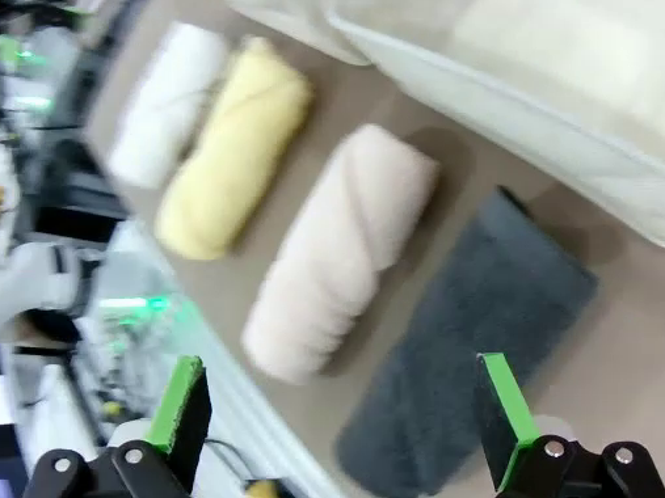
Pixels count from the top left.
The distance from the camera to the surface at [546, 36] is 32.4 centimetres.
The vector from the surface at [546, 36] to the surface at [643, 184] has a length of 19.0 centimetres.
The surface at [651, 444] appears at a camera distance of 24.4 centimetres.
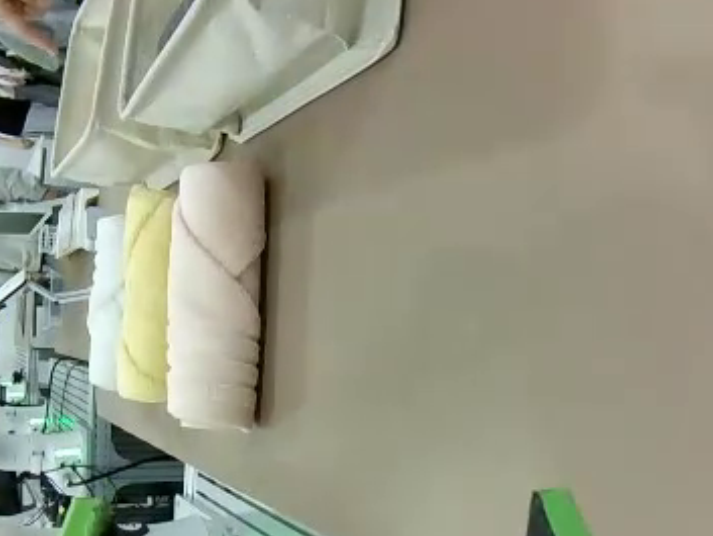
The distance from the camera to the surface at [653, 146] is 28.1 centimetres.
The vector from the surface at [653, 146] to the surface at [613, 534] has a length of 16.0 centimetres.
The surface at [79, 435] appears at a camera distance of 212.0 centimetres.
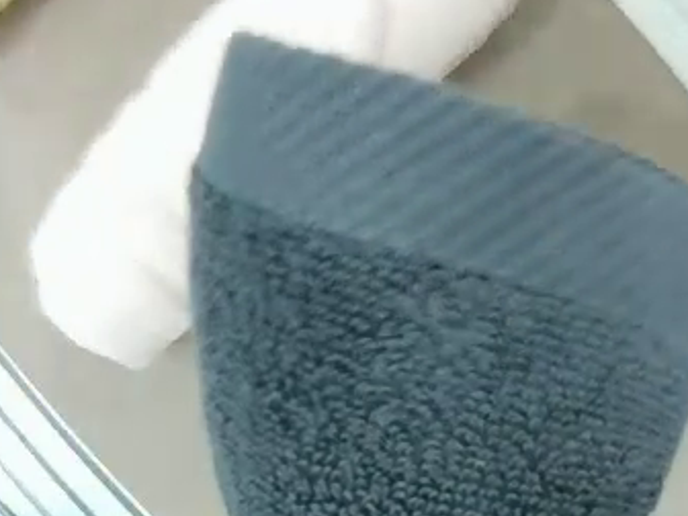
The distance from the camera to the surface at [551, 488] is 8.7 centimetres.
The vector from the surface at [445, 181] to the surface at [54, 422] has a length of 47.8 centimetres.
The surface at [46, 191] appears at a camera distance of 33.0 centimetres.
